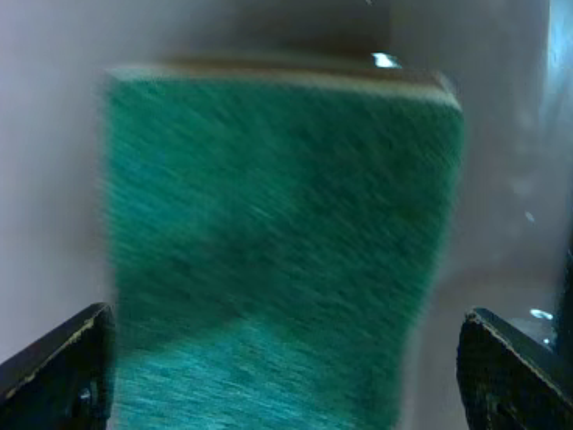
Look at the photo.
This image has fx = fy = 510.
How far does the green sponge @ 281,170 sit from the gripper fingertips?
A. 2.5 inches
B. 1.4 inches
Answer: B
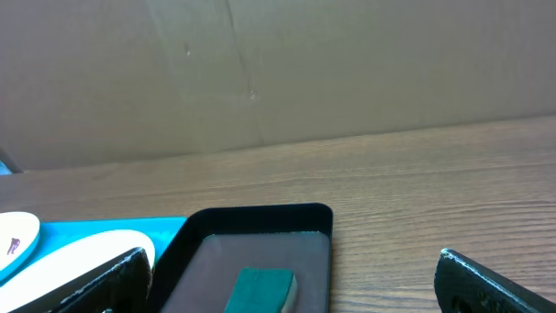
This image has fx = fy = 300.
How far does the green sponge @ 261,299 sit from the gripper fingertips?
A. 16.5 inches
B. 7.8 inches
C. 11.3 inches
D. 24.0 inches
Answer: B
